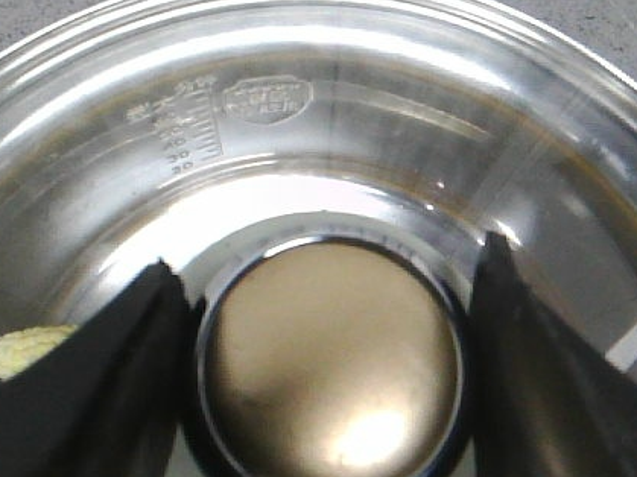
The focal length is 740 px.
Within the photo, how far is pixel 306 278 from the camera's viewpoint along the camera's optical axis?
0.376 feet

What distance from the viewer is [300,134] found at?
0.24 metres

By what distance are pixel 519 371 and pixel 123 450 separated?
0.05 m

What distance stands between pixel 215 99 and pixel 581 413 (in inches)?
6.48

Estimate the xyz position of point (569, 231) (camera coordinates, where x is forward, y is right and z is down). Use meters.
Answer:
(0.216, 0.073, -0.002)

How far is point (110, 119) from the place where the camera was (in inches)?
8.39

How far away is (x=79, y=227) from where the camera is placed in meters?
0.23

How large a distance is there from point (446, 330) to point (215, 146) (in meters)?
0.14

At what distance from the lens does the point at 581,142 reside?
201 millimetres

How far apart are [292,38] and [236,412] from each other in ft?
0.43

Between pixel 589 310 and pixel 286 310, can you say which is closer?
pixel 286 310

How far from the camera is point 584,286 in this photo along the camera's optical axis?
0.710 ft

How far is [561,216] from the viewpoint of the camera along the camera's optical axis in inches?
8.49

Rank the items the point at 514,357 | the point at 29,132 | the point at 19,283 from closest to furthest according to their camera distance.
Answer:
1. the point at 514,357
2. the point at 29,132
3. the point at 19,283

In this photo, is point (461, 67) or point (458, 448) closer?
point (458, 448)

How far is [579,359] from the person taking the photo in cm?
9.0

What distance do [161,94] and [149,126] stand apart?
1.1 centimetres

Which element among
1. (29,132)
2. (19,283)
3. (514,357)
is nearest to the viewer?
(514,357)

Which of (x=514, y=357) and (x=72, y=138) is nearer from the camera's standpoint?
(x=514, y=357)

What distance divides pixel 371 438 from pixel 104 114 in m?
0.14

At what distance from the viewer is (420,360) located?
111mm

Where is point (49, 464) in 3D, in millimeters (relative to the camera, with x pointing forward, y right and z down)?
(71, -24, 20)

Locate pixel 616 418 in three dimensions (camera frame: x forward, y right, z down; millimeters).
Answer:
(79, 31, 19)
